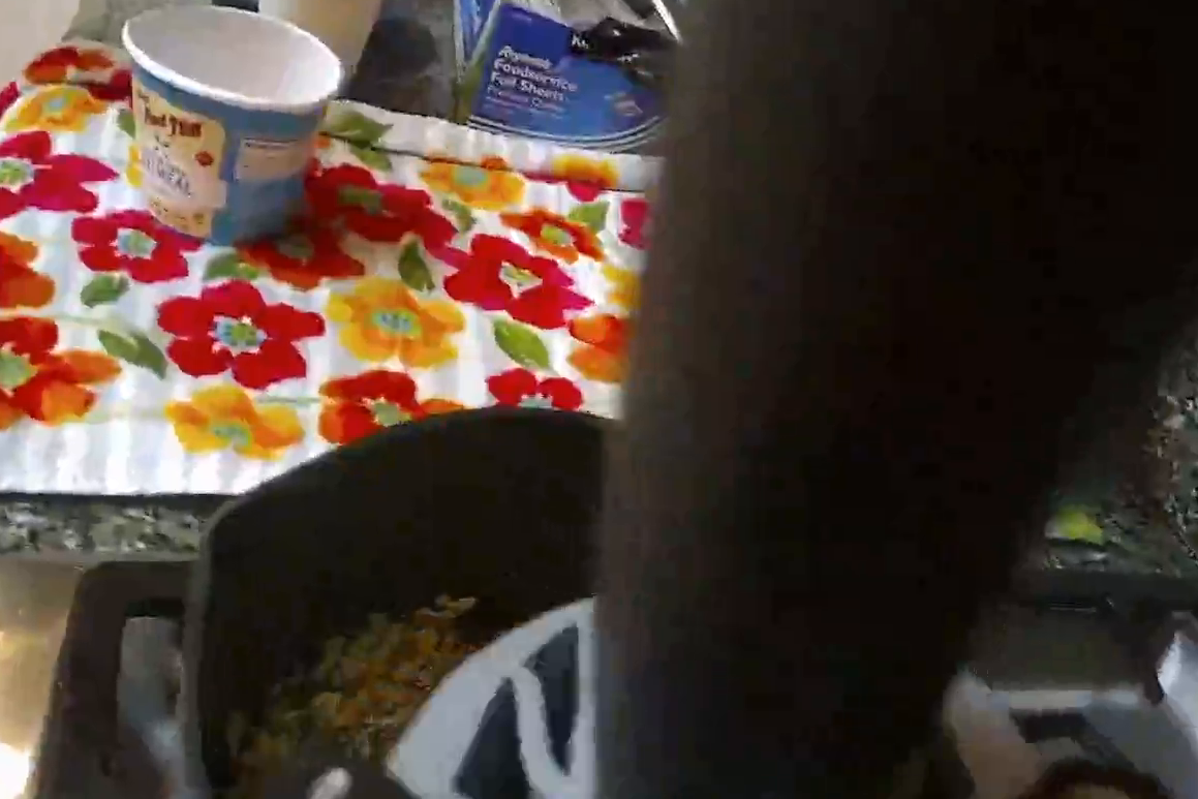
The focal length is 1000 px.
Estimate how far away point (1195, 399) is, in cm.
56.1
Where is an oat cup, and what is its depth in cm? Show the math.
Pixel: (228, 124)
Endpoints: (131, 132), (324, 118)
Size in the image = √((324 − 131)² + (132 − 118)²) = 194 px
Actual size ≈ 8.7 cm
Distance = focal length × actual size ÷ size in the image = 1000 × 8.7 ÷ 194 = 44.8 cm
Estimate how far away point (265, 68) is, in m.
0.464
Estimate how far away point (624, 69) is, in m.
0.643
